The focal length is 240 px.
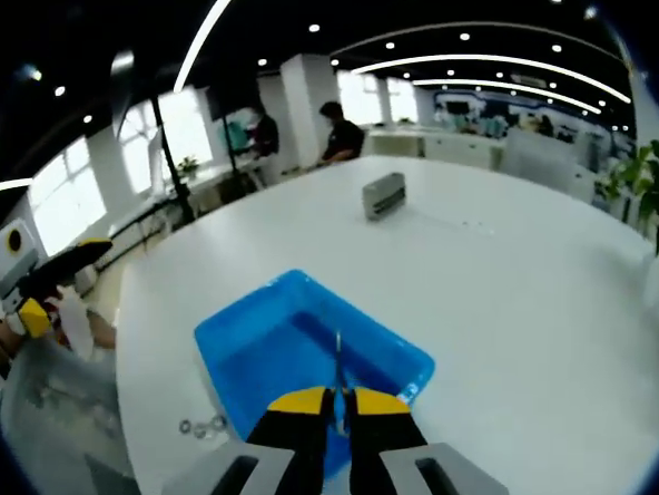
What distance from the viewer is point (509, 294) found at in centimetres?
21.8

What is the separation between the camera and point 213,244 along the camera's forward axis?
1.569 ft

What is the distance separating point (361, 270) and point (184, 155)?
164.75 inches

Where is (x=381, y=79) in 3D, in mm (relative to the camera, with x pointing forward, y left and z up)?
(4875, -1261, 4369)

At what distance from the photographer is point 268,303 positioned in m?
0.22

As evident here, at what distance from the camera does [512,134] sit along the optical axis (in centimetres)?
95.1

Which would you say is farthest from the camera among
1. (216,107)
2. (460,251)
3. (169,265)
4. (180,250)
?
(216,107)

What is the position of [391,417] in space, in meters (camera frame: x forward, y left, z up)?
(0.066, -0.022, -0.060)

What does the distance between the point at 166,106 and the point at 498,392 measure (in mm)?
4616

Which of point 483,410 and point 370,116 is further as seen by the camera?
point 370,116

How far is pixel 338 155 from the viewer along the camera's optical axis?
6.500ft

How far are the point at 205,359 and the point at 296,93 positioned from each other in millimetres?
4137

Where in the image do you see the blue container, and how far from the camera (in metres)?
[313,349], 0.206 metres

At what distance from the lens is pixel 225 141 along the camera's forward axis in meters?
1.68

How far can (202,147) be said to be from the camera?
3.42 metres

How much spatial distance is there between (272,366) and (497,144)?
2.73 m

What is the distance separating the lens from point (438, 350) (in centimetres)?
18.3

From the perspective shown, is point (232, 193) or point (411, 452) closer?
point (411, 452)
